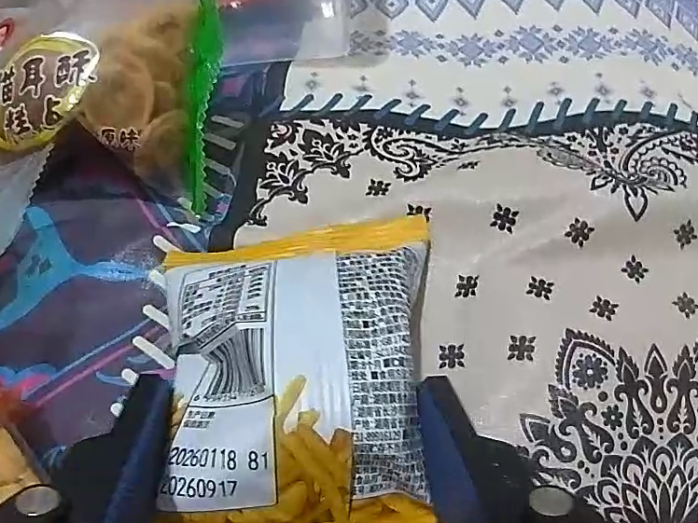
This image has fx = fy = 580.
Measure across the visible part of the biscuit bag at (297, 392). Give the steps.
Real size ~ 4.5 cm
Edge pixels: (175, 398), (413, 388)
Size in the image = sqrt((413 - 175)**2 + (398 - 388)**2) = 238 px
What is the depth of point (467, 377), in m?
0.120
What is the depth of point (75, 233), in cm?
16.6
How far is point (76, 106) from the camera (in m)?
0.145
